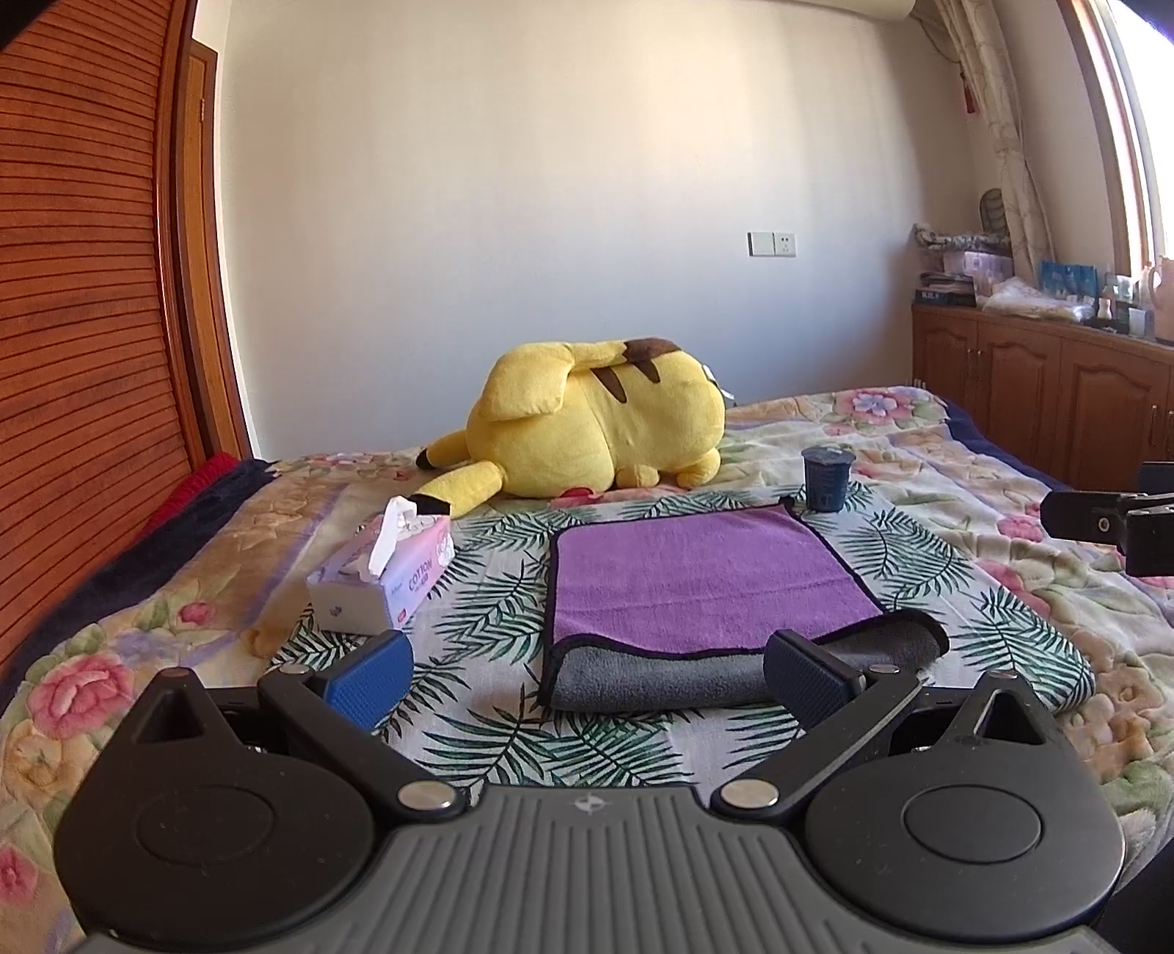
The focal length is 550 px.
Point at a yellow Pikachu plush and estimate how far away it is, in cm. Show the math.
Pixel: (560, 419)
Endpoints: (558, 342), (576, 488)
Size in pixels = sqrt((576 - 558)^2 + (488 - 342)^2) = 147 px
Real size: about 21.6 cm
Distance = focal length * real size / size in pixels = 550 * 21.6 / 147 = 80.8 cm
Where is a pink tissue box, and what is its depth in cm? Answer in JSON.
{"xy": [348, 604], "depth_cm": 44.2}
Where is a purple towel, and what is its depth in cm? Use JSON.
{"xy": [695, 594], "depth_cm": 47.6}
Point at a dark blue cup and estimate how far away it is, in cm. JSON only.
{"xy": [825, 465], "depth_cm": 60.0}
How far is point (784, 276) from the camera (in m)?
1.68
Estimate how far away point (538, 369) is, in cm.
74.7
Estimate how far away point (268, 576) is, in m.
0.57
